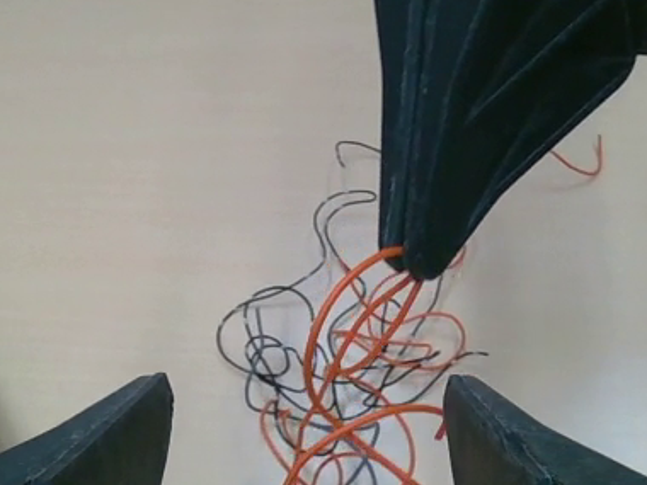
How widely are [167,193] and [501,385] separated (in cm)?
24.8

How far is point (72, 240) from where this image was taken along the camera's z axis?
1.433 ft

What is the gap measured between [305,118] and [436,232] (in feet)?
1.08

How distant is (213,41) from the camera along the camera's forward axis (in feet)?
1.74

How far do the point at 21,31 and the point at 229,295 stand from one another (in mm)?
327

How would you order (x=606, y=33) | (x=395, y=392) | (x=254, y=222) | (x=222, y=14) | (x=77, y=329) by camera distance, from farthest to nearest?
(x=222, y=14), (x=254, y=222), (x=77, y=329), (x=395, y=392), (x=606, y=33)

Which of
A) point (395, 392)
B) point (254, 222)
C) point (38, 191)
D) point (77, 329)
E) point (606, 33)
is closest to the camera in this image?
point (606, 33)

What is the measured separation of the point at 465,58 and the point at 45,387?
0.33 metres

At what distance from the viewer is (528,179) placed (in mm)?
420

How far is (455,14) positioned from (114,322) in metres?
0.31

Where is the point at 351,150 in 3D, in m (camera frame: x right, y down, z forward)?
(0.019, -0.060, 0.451)

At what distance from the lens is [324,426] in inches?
13.52

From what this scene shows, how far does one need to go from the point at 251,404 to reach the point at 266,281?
0.256 ft

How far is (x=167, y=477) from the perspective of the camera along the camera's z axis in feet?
1.11

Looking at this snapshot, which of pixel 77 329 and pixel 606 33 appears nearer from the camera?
pixel 606 33

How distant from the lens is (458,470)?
133 millimetres

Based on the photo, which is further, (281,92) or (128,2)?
(128,2)

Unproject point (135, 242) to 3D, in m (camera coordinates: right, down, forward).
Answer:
(-0.120, 0.001, 0.430)

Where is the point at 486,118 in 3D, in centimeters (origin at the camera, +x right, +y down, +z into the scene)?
(3.7, -2.8, 15.6)

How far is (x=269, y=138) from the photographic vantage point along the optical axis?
1.530 ft

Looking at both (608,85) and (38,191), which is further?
(38,191)

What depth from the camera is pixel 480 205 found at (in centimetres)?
16.4

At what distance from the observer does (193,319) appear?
39.2 cm
